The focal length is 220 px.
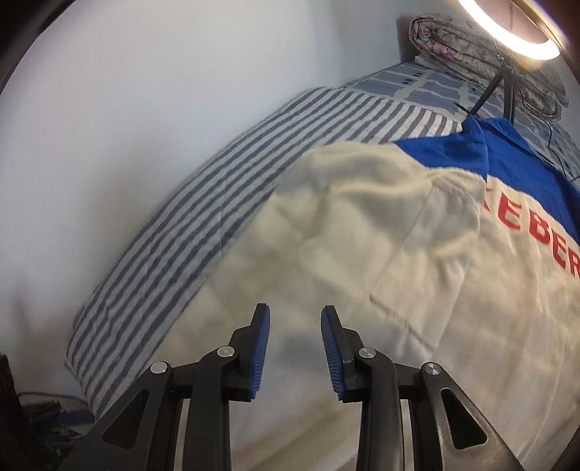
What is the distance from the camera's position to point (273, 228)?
0.210m

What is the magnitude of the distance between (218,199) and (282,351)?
19.2cm

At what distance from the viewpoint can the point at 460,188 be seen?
151 millimetres

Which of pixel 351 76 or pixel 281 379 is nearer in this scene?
pixel 281 379

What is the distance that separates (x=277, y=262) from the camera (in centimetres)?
19.2

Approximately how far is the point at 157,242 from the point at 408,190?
0.288m

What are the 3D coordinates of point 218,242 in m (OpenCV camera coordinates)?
(-0.073, -0.009, 0.219)

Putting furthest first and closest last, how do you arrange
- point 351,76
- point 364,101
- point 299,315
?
point 351,76, point 364,101, point 299,315

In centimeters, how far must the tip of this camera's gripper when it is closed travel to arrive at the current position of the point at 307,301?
4.0

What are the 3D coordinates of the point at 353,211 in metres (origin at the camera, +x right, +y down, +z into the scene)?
(0.058, -0.037, 0.195)

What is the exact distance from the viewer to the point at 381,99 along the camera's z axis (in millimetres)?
325

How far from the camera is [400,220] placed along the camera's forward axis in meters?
0.173

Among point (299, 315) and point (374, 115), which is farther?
point (374, 115)

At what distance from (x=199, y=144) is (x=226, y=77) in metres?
0.122

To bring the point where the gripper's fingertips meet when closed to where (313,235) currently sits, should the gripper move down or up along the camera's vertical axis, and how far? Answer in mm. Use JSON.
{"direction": "up", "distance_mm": 51}

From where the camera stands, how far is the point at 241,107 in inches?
12.29

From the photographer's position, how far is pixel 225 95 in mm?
282

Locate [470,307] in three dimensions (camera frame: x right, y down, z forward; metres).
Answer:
(0.137, 0.042, 0.125)

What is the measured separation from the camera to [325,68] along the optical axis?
1.216 feet

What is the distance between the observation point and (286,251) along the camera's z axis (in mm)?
196

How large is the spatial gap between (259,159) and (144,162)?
0.564 feet

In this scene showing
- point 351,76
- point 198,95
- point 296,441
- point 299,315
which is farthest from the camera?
point 351,76

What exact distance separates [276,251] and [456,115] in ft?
1.473

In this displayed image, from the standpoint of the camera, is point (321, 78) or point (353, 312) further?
point (321, 78)

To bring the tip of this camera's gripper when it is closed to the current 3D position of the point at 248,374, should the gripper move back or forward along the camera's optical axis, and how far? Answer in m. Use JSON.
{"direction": "back", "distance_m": 0.064}

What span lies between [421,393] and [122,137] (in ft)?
1.256

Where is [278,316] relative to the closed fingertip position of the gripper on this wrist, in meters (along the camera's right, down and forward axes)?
(-0.009, 0.013, 0.037)
